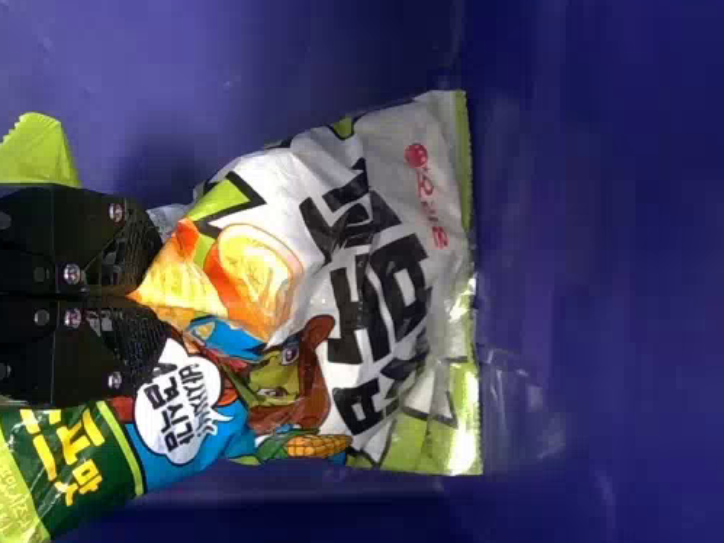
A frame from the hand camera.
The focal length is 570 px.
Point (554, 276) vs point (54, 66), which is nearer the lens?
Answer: Point (554, 276).
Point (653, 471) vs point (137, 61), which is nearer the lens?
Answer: Point (653, 471).
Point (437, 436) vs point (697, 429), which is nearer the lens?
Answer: Point (697, 429).
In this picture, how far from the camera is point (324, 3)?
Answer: 27.8 centimeters.
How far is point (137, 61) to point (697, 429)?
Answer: 25.9 centimeters.
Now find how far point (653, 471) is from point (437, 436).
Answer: 10.7 centimeters.
